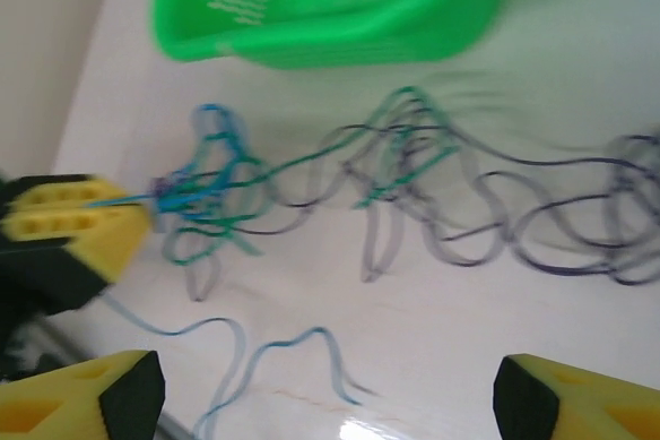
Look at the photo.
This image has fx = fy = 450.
<question>What's the remaining forward stroke to the green basket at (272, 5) in millimeters?</question>
<answer>352</answer>
<question>Operator question: how far should I jog the arm left/right and up/down to center on the green basket in millimeters? Positive means right and down.</question>
<answer>(-47, -62)</answer>
